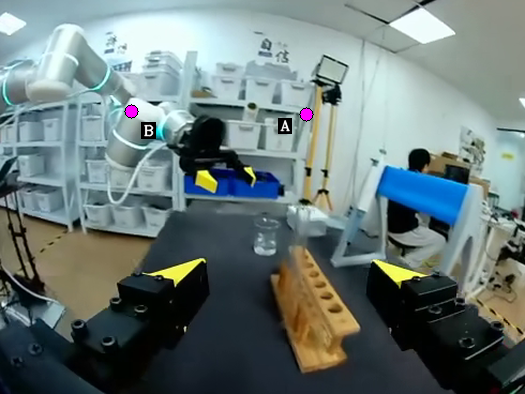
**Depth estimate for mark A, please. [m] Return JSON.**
{"value_m": 1.94}

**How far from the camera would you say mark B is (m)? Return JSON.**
{"value_m": 0.44}

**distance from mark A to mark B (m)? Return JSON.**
{"value_m": 1.75}

